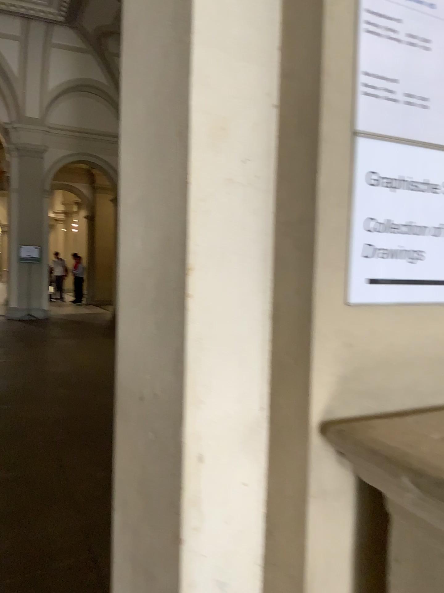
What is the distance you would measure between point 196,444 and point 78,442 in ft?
9.51

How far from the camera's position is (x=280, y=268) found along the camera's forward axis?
895 mm

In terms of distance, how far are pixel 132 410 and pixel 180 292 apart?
1.20 feet

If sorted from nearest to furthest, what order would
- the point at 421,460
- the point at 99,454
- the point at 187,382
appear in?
the point at 421,460, the point at 187,382, the point at 99,454

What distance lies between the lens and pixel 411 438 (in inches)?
30.5

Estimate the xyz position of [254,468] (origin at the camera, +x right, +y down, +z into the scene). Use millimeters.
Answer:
(65, 349, 968)

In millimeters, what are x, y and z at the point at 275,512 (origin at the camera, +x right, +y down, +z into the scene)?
(106, 433, 964)

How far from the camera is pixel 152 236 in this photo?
3.76 ft

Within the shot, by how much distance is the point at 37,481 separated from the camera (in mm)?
2924

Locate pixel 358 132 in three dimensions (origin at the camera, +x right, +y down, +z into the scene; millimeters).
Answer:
(245, -281, 878)

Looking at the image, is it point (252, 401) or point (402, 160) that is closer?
point (402, 160)

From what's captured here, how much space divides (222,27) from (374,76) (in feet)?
0.97

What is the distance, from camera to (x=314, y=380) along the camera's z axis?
0.90 metres

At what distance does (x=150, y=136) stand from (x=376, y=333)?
0.71 m

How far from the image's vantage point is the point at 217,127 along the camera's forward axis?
3.04 feet

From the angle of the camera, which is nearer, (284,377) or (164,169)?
(284,377)

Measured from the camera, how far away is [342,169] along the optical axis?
2.83ft

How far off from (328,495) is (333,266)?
427 millimetres

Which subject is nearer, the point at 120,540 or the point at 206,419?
the point at 206,419

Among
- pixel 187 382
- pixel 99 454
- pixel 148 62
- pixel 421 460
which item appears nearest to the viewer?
pixel 421 460

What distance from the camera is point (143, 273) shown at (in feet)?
3.71

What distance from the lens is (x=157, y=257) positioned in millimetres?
1040

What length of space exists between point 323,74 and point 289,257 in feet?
1.07
